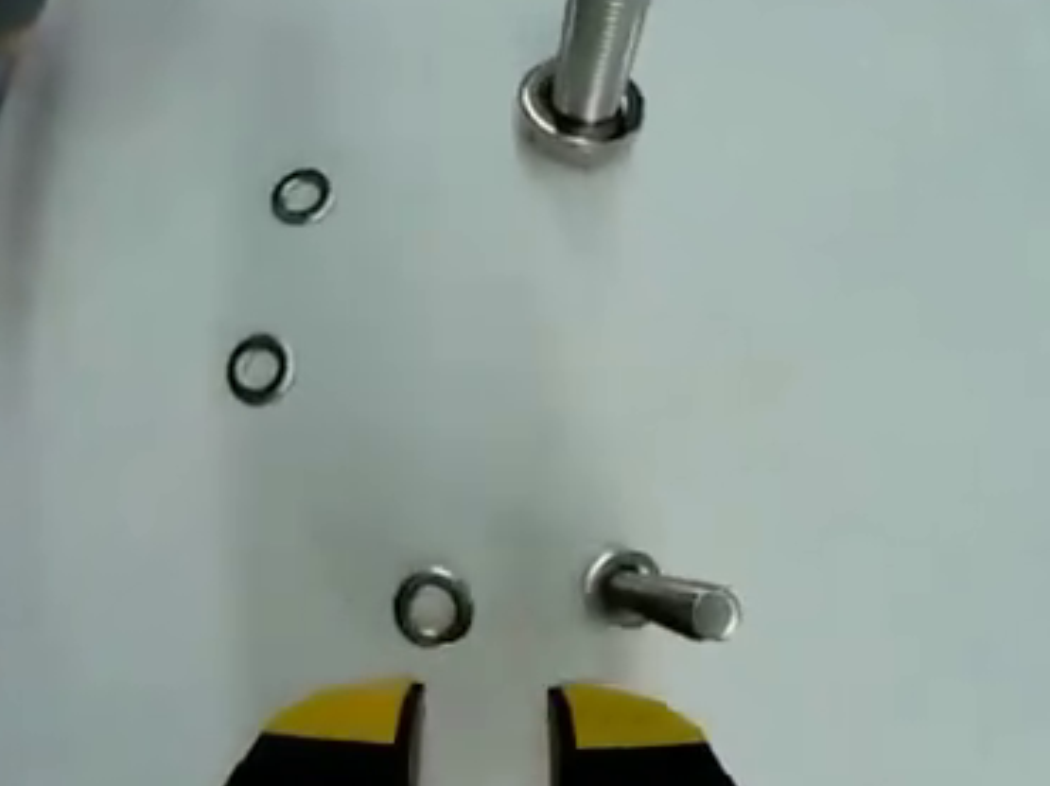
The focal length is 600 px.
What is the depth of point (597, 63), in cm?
12.8
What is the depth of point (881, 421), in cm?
14.7
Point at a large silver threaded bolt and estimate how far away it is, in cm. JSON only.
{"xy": [574, 100], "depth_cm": 14.3}
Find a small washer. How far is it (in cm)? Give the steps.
Location: (435, 580)
Edge pixels: (395, 605), (472, 605)
Apparent size = 472 - 395 = 77 px
Physical size ≈ 1.9 cm
Depth = focal length × physical size / apparent size = 600 × 1.9 / 77 = 14.8 cm
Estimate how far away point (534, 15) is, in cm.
17.9
